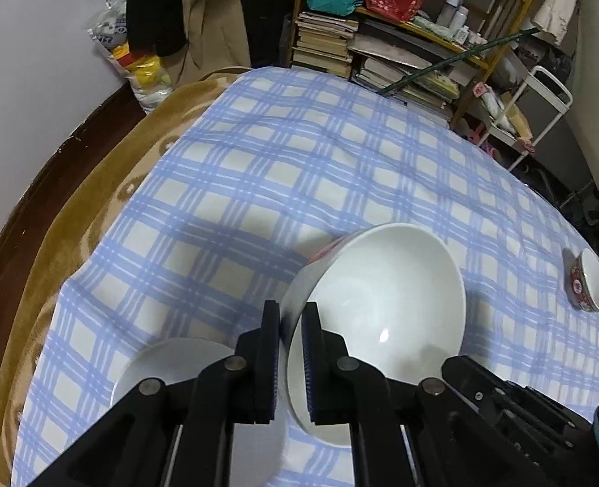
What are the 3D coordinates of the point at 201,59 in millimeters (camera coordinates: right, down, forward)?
(-341, -645, 771)

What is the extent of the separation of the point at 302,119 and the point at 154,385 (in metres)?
0.318

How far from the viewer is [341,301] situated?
6.74 inches

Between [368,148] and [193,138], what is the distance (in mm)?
206

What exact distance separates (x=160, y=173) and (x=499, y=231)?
410 mm

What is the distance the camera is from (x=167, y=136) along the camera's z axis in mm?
302

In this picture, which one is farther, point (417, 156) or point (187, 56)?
point (187, 56)

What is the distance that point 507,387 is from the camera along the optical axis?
11.9 cm

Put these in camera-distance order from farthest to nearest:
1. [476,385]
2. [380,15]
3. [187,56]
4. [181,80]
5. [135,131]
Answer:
[181,80]
[187,56]
[380,15]
[135,131]
[476,385]

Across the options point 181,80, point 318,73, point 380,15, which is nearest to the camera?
point 318,73

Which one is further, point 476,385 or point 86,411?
point 86,411

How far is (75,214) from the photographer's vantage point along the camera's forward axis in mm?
301

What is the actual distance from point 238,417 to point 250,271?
158mm

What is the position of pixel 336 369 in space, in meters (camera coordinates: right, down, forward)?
(0.012, 0.040, 0.081)

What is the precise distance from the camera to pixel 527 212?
33.0cm

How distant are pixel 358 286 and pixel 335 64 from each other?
919mm

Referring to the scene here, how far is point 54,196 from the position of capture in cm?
67.7

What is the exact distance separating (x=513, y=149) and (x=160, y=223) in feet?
3.653

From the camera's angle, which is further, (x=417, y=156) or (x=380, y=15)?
(x=380, y=15)

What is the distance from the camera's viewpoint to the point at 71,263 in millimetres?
216

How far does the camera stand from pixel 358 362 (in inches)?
3.27

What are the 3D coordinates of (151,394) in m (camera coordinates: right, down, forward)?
(-0.042, 0.044, 0.063)

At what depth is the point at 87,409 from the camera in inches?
5.95
